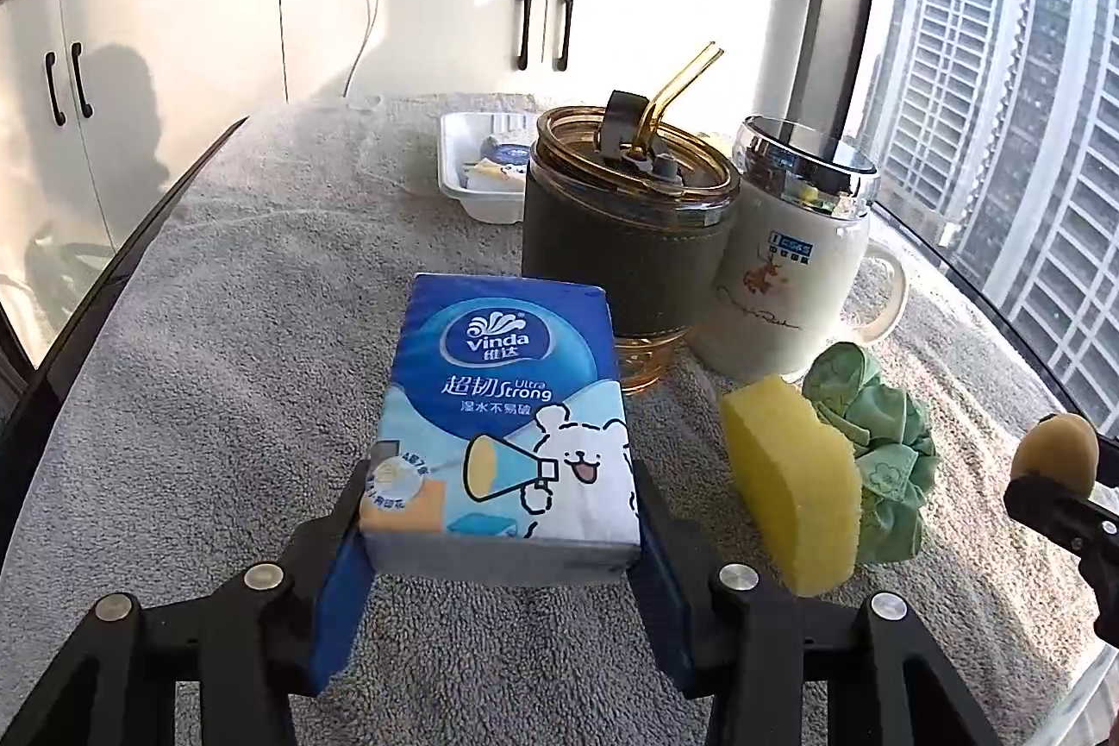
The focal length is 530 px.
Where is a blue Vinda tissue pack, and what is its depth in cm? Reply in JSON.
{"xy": [499, 478], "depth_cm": 9.5}
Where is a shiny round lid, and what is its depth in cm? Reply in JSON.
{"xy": [791, 162], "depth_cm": 19.2}
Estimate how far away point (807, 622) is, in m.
0.066
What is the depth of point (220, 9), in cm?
58.4
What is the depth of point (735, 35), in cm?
71.2
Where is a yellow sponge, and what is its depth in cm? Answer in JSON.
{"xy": [796, 473], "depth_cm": 13.9}
